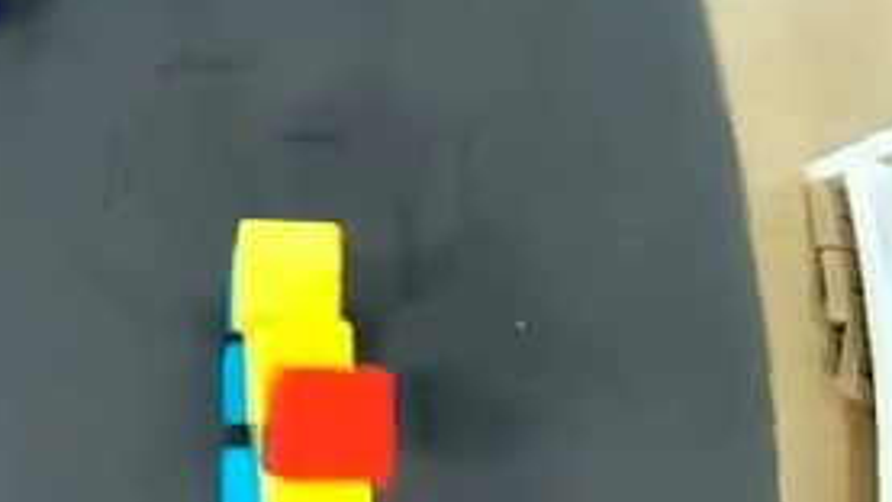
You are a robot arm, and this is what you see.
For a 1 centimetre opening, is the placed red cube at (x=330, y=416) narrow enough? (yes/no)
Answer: no
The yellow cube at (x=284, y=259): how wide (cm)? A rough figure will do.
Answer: Probably around 3 centimetres.
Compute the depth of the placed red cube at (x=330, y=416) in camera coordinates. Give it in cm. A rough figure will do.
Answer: Somewhere near 17 centimetres.
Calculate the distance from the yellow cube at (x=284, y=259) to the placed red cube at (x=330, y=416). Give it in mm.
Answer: ~56 millimetres
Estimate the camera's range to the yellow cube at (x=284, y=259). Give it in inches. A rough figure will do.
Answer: Roughly 8 inches.
